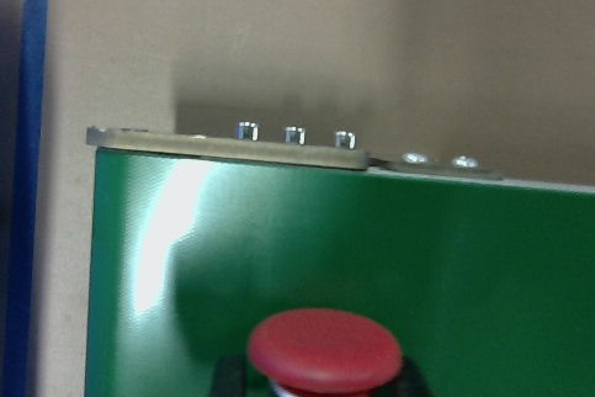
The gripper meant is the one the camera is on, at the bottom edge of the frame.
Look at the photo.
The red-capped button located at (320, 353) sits 0.027 metres from the gripper's fingertips.
